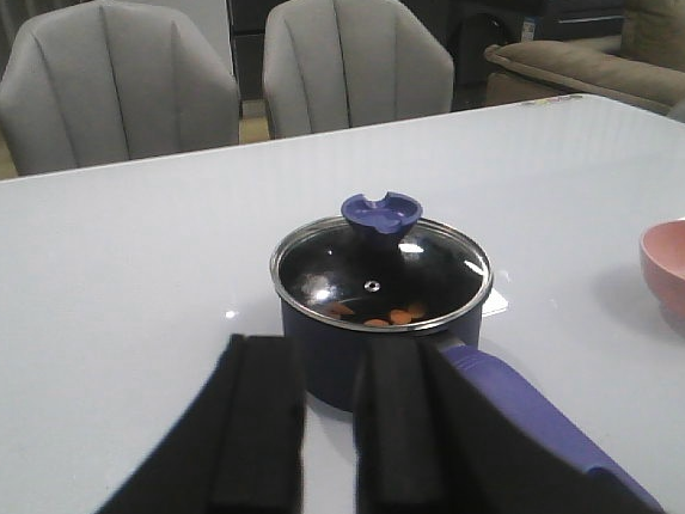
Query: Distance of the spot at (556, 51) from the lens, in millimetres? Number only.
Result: 1722
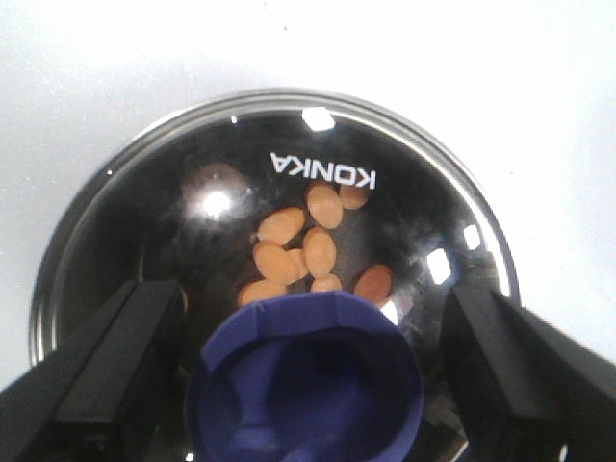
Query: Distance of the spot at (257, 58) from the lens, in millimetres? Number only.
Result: 242
